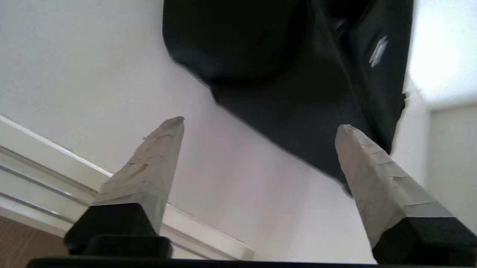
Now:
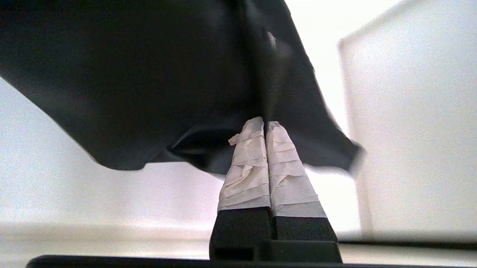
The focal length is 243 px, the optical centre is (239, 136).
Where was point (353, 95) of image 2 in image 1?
[435, 165]
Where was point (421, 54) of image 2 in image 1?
out of view
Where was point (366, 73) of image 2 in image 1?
[459, 146]
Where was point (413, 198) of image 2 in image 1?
out of view
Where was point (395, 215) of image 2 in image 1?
out of view
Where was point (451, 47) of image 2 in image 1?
out of view
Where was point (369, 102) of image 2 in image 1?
[456, 179]
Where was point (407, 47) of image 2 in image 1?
out of view
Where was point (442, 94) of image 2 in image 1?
out of view
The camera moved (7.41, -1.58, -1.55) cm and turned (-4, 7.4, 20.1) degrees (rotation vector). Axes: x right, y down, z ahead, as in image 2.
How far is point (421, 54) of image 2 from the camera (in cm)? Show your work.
Same point in image 1: out of view, so can't triangulate
Depth ≈ 51.2 cm
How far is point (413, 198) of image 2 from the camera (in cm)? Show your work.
Same point in image 1: out of view, so can't triangulate
Depth ≈ 44.6 cm
